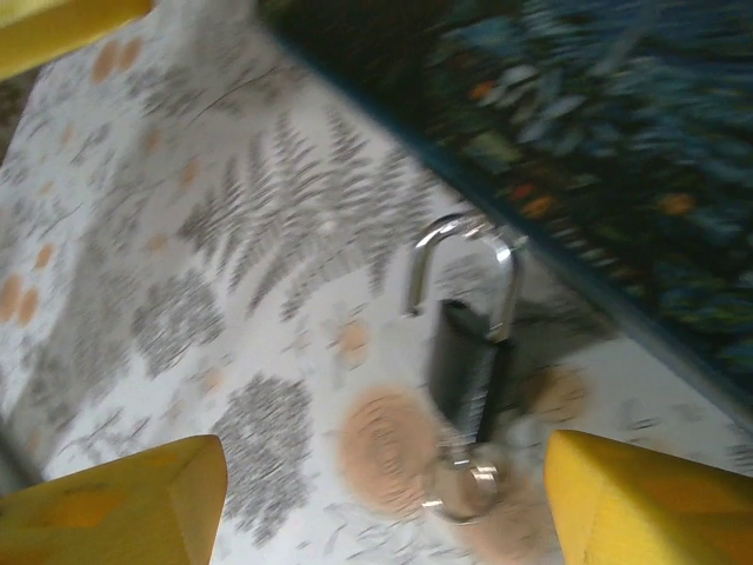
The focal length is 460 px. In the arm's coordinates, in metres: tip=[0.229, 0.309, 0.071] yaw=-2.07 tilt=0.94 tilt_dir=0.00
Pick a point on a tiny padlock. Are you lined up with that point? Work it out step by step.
Tiny padlock: at (470, 359)
Where the gripper would land if it went straight down: (482, 453)
Error right in the picture ≈ 0.006 m, ignoring height (the point only appears left of the landing spot because of the viewpoint)
Error up in the picture ≈ 0.024 m
Picture right, in the arm's axes = (cos(yaw), sin(yaw)) = (cos(-2.07), sin(-2.07)) = (-0.479, -0.878)
Picture up, in the arm's axes = (-sin(yaw), cos(yaw)) = (0.878, -0.479)
Move = error right × picture right + error up × picture up = 0.006 × (-0.479, -0.878) + 0.024 × (0.878, -0.479) = (0.018, -0.017) m
Target = tip + move = (0.229, 0.309) + (0.018, -0.017) = (0.247, 0.292) m
Length of the move = √(0.018² + (-0.017)²) = 0.025 m
Lined up (within 0.02 m)? 0.025 ≥ 0.02, so no
